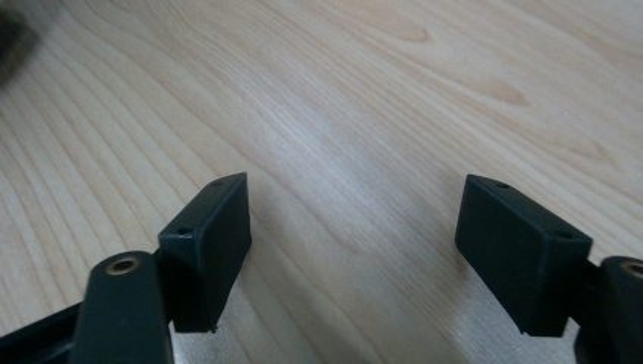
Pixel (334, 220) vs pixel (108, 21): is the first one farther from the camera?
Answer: no
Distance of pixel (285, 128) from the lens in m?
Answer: about 0.129 m
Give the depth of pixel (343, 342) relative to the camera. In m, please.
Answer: about 0.095 m
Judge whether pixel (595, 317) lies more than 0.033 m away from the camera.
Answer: yes
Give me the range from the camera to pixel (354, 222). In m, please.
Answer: about 0.111 m
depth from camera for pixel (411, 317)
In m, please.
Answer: about 0.098 m
